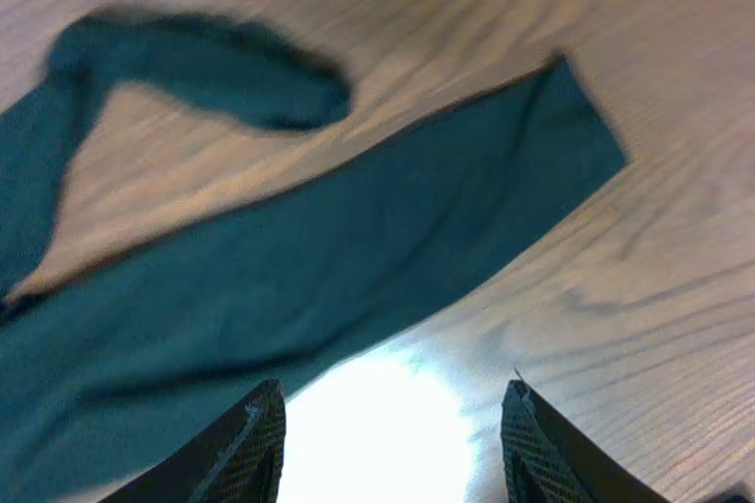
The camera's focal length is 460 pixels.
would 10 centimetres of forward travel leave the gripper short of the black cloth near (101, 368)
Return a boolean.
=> true
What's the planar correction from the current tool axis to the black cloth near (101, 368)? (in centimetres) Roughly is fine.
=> left by 23 centimetres and down by 16 centimetres
